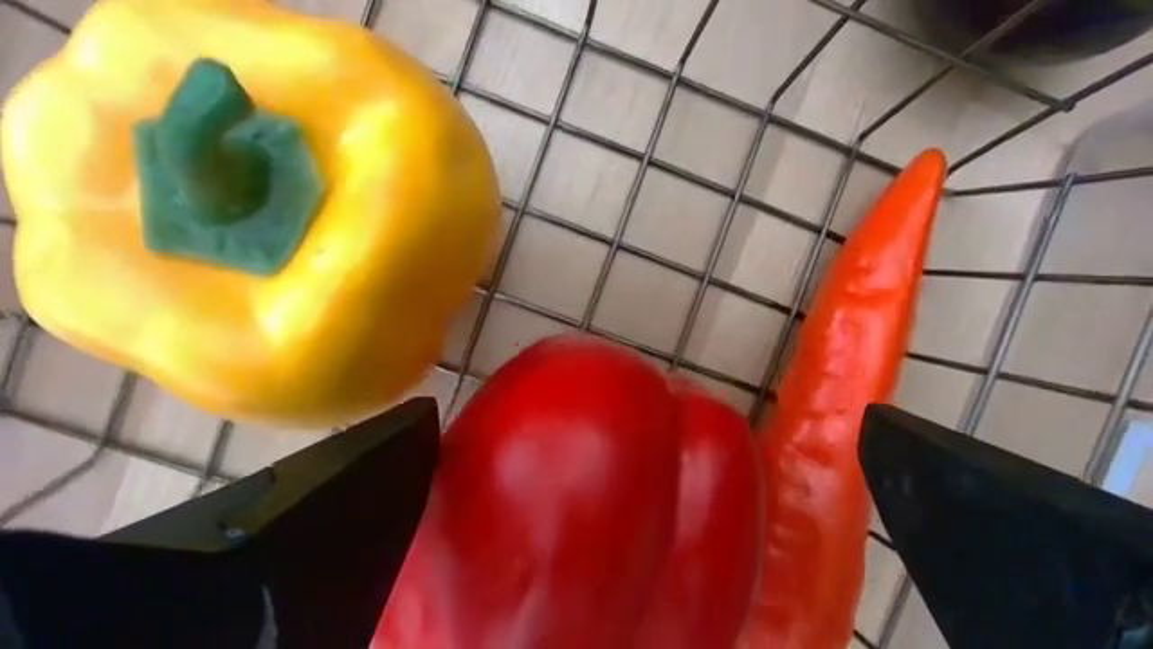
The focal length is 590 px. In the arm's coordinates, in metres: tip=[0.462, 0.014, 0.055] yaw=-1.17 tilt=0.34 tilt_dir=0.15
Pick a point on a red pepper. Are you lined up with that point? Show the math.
Red pepper: pixel (604, 487)
Where the gripper would land: (635, 432)
Offset right in the image ≈ -0.007 m
Offset up in the image ≈ -0.008 m
Image right, in the arm's axes = (cos(yaw), sin(yaw)) = (cos(-1.17), sin(-1.17)) = (0.390, -0.921)
Image up, in the arm's axes = (-sin(yaw), cos(yaw)) = (0.921, 0.390)
Move = offset right × image right + offset up × image up = -0.007 × (0.390, -0.921) + (-0.008) × (0.921, 0.390) = (-0.010, 0.003) m
Goal = tip + move = (0.462, 0.014) + (-0.010, 0.003) = (0.452, 0.017) m
Length of the move = √((-0.010)² + 0.003²) = 0.010 m
Lined up (within 0.02 m)? 0.010 < 0.02, so yes
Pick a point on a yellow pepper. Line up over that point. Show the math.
Yellow pepper: pixel (253, 199)
Where the gripper would land: (635, 432)
Offset right in the image ≈ -0.061 m
Offset up in the image ≈ 0.040 m
Image right, in the arm's axes = (cos(yaw), sin(yaw)) = (cos(-1.17), sin(-1.17)) = (0.390, -0.921)
Image up, in the arm's axes = (-sin(yaw), cos(yaw)) = (0.921, 0.390)
Move = offset right × image right + offset up × image up = -0.061 × (0.390, -0.921) + 0.040 × (0.921, 0.390) = (0.013, 0.072) m
Goal = tip + move = (0.462, 0.014) + (0.013, 0.072) = (0.475, 0.086) m
Length of the move = √(0.013² + 0.072²) = 0.073 m
Lined up to begin with (within 0.02 m)? 0.073 ≥ 0.02, so no
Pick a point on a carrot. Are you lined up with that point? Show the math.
Carrot: pixel (847, 377)
Where the gripper would land: (635, 432)
Offset right in the image ≈ 0.061 m
Offset up in the image ≈ 0.007 m
Image right, in the arm's axes = (cos(yaw), sin(yaw)) = (cos(-1.17), sin(-1.17)) = (0.390, -0.921)
Image up, in the arm's axes = (-sin(yaw), cos(yaw)) = (0.921, 0.390)
Move = offset right × image right + offset up × image up = 0.061 × (0.390, -0.921) + 0.007 × (0.921, 0.390) = (0.030, -0.053) m
Goal = tip + move = (0.462, 0.014) + (0.030, -0.053) = (0.492, -0.039) m
Length of the move = √(0.030² + (-0.053)²) = 0.061 m
Lined up (within 0.02 m)? 0.061 ≥ 0.02, so no
